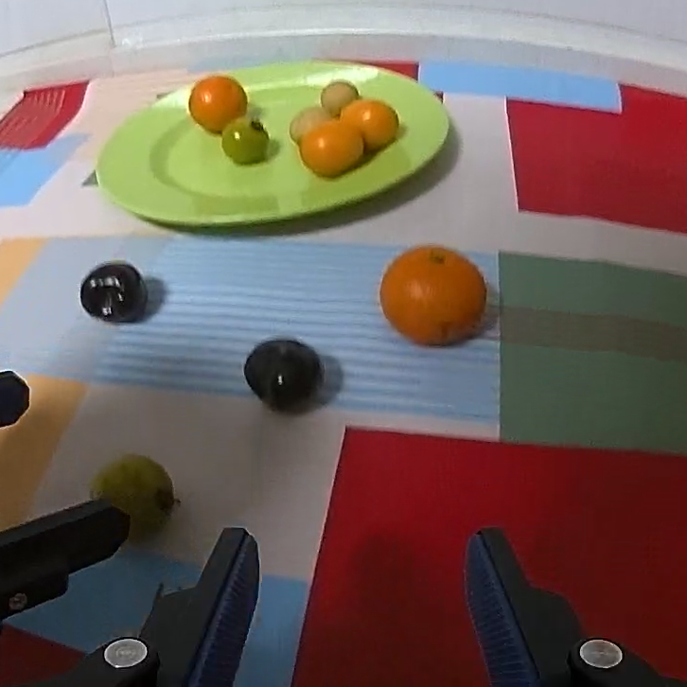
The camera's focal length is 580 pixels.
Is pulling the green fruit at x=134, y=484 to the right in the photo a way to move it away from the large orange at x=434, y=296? No
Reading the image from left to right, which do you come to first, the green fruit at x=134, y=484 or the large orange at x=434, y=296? The green fruit
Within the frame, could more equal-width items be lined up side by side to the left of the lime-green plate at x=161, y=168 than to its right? No
